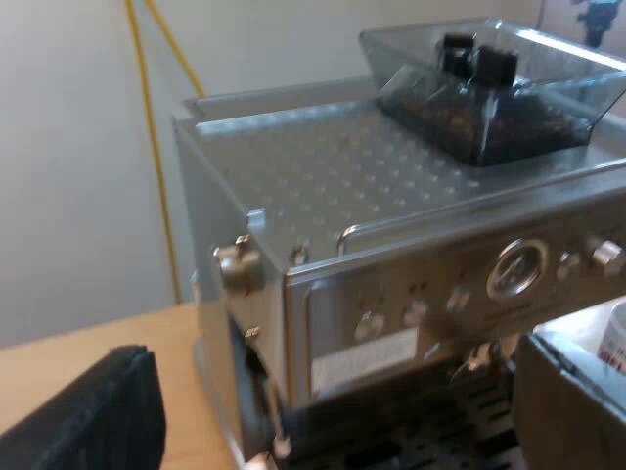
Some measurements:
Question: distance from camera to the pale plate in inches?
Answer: Approximately 13 inches.

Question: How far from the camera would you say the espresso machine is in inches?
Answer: Approximately 13 inches.

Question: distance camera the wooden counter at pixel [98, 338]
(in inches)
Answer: Approximately 28 inches.

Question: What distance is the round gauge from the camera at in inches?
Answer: Approximately 14 inches.

